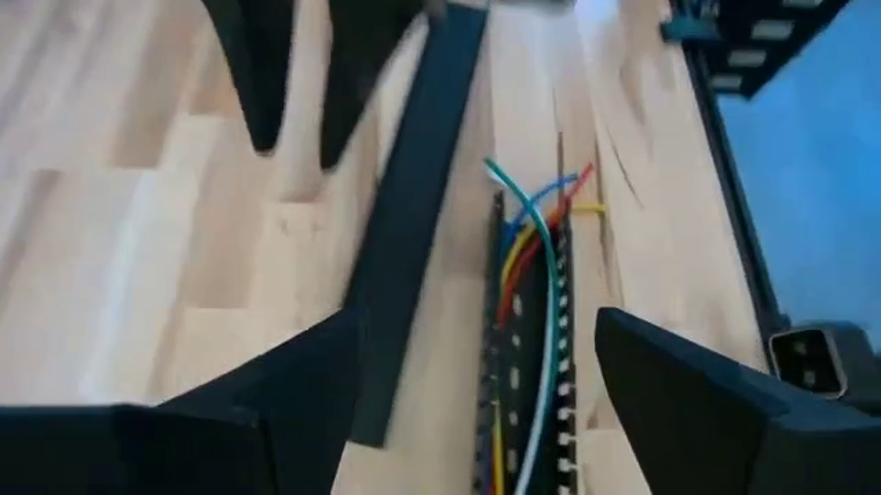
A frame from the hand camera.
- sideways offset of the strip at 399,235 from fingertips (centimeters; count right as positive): -4.4
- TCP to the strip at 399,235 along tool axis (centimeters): 21.7
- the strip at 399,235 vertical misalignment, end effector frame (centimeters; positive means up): -4.6
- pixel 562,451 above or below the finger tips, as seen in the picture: below
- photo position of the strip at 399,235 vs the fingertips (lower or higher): higher
